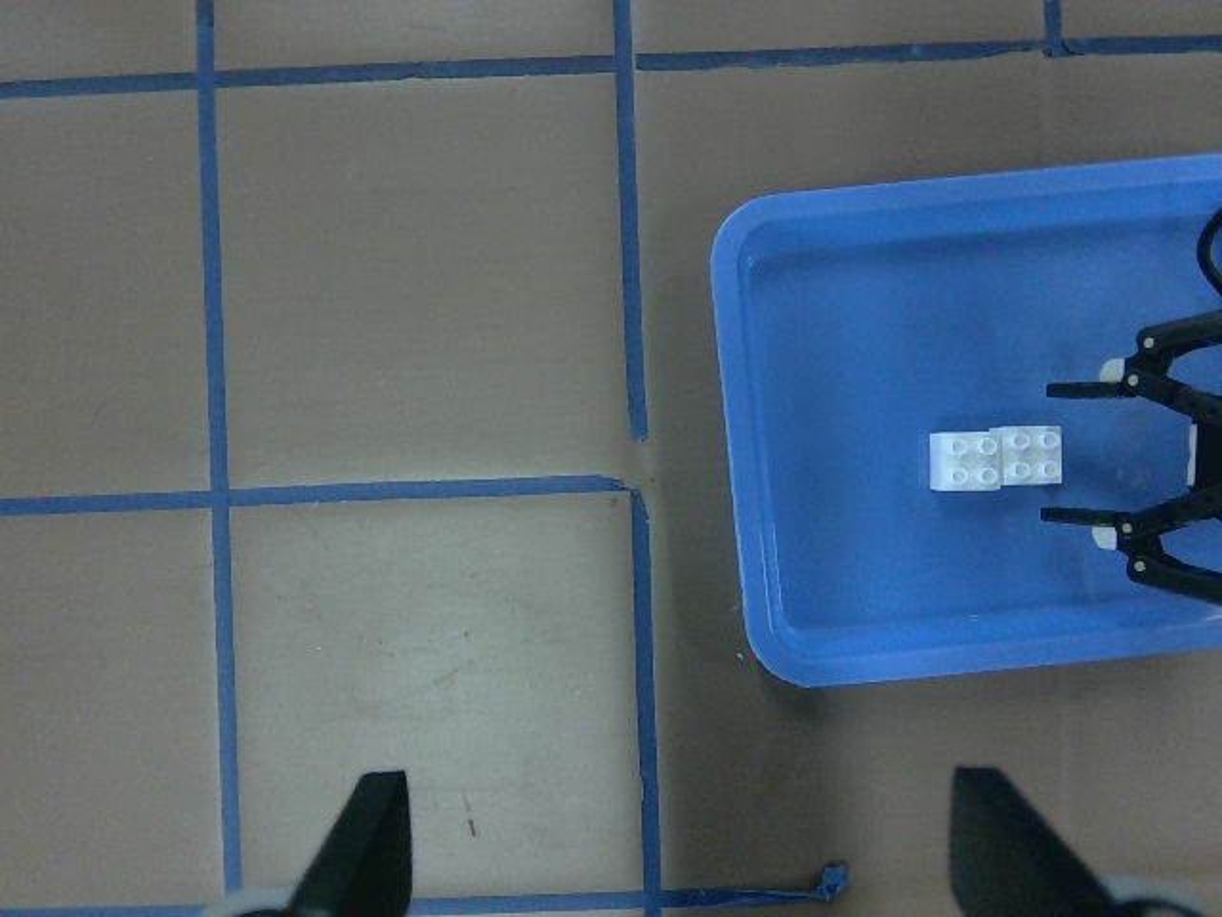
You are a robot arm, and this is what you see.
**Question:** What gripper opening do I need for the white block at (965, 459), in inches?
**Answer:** About 1.4 in

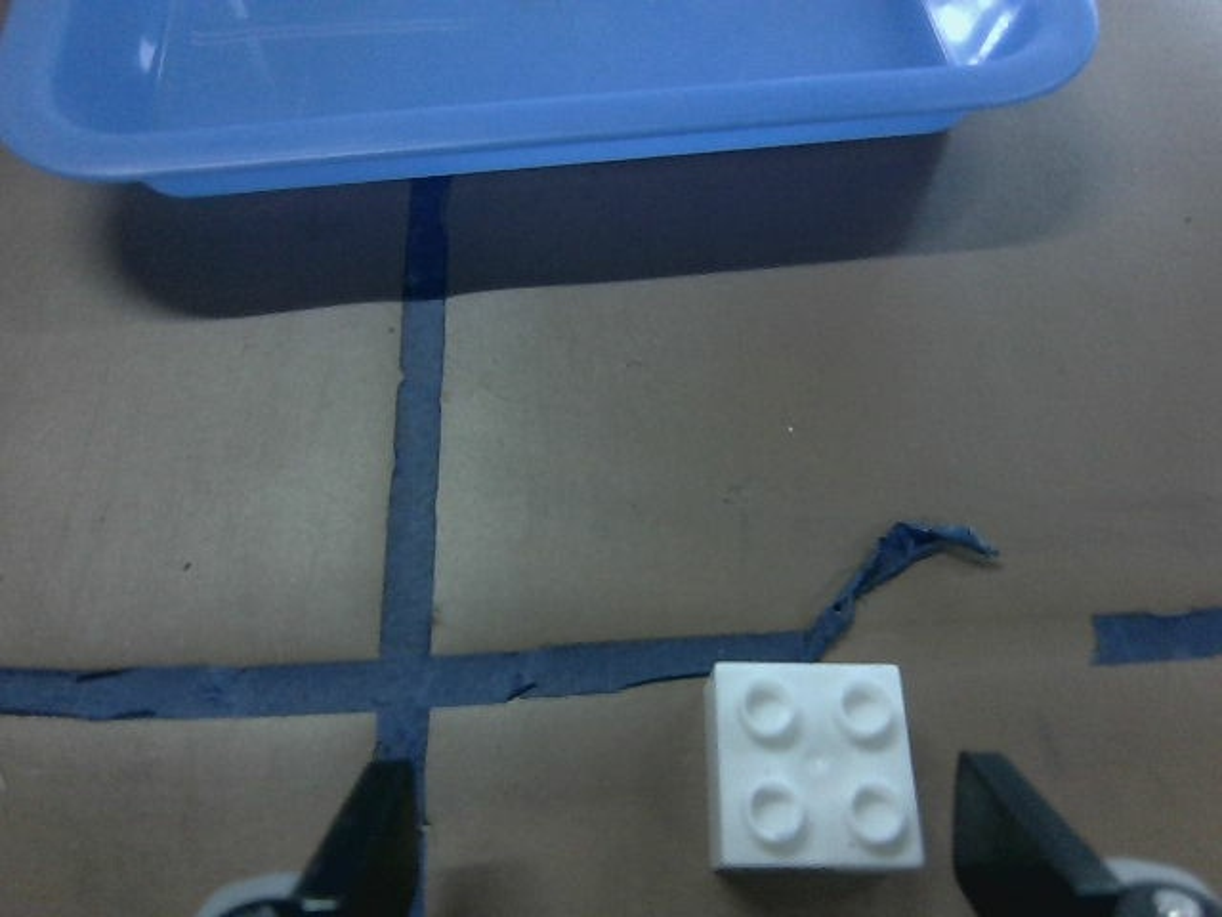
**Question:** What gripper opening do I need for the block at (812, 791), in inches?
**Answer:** About 1.3 in

